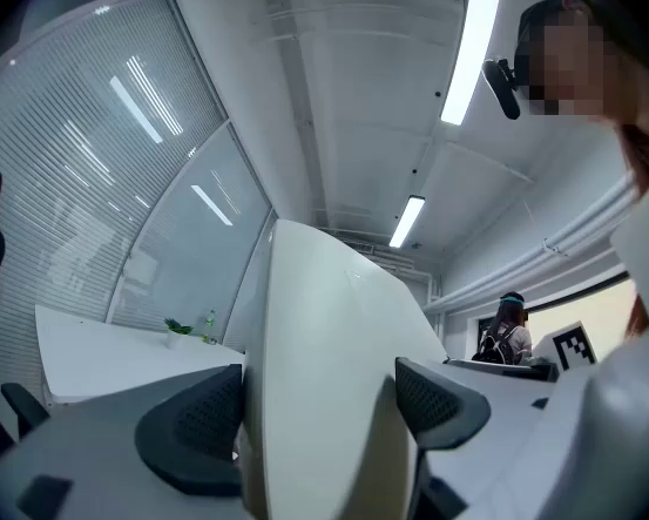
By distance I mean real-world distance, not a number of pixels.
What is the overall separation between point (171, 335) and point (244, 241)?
1.144 m

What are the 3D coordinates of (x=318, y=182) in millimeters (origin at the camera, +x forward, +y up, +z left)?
(3013, 1369, 97)

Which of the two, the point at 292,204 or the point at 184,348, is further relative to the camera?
the point at 292,204

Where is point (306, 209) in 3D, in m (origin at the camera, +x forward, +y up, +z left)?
(3.251, 0.945, 0.323)

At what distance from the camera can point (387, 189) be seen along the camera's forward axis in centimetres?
268.1

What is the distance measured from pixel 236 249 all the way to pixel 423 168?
8.061 feet

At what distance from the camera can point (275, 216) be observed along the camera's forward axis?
7.106 ft

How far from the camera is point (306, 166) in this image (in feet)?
9.014

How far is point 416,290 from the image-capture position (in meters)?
3.749

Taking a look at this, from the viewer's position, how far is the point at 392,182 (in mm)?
2545

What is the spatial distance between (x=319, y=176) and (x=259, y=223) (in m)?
1.573

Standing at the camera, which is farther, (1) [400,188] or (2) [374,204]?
(2) [374,204]

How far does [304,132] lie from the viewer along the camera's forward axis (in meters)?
2.209

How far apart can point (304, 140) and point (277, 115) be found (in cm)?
70.7

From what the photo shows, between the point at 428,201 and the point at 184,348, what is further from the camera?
the point at 428,201

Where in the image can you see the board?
(329,357)

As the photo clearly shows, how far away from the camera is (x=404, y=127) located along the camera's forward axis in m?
1.765

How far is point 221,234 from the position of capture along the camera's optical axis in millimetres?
1325
